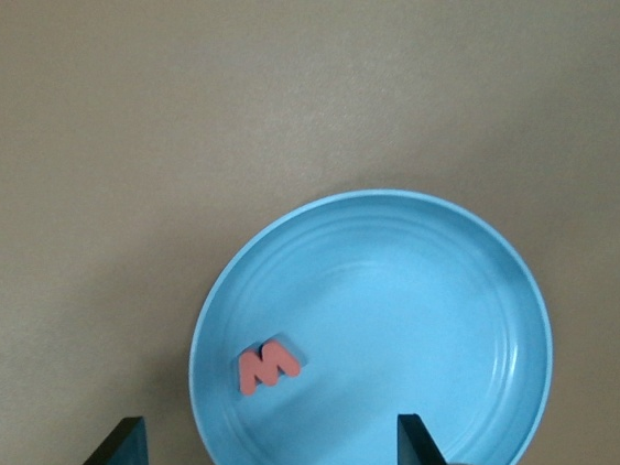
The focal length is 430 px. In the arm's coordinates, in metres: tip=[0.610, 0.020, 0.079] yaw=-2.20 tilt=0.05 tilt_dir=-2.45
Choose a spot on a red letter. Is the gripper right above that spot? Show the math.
Red letter: at (262, 368)
Where the gripper would land: (273, 356)
Offset right in the image: about -0.006 m
Offset up in the image: about -0.007 m
Image right, in the arm's axes = (cos(yaw), sin(yaw)) = (cos(-2.20), sin(-2.20)) = (-0.589, -0.808)
Image up, in the arm's axes = (-sin(yaw), cos(yaw)) = (0.808, -0.589)
Move = offset right * image right + offset up * image up = -0.006 * (-0.589, -0.808) + (-0.007) * (0.808, -0.589) = (-0.002, 0.009) m
Target = tip + move = (0.610, 0.020) + (-0.002, 0.009) = (0.608, 0.029) m
Length of the move = sqrt((-0.002)^2 + 0.009^2) = 0.009 m
Lined up (within 0.02 m)? 0.009 < 0.02, so yes
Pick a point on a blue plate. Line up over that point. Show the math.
Blue plate: at (406, 309)
Where the gripper would land: (273, 356)
Offset right in the image: about 0.077 m
Offset up in the image: about 0.023 m
Image right, in the arm's axes = (cos(yaw), sin(yaw)) = (cos(-2.20), sin(-2.20)) = (-0.589, -0.808)
Image up, in the arm's axes = (-sin(yaw), cos(yaw)) = (0.808, -0.589)
Move = offset right * image right + offset up * image up = 0.077 * (-0.589, -0.808) + 0.023 * (0.808, -0.589) = (-0.027, -0.076) m
Target = tip + move = (0.610, 0.020) + (-0.027, -0.076) = (0.583, -0.056) m
Length of the move = sqrt((-0.027)^2 + (-0.076)^2) = 0.081 m
Already lined up (within 0.02 m)? 0.081 >= 0.02, so no
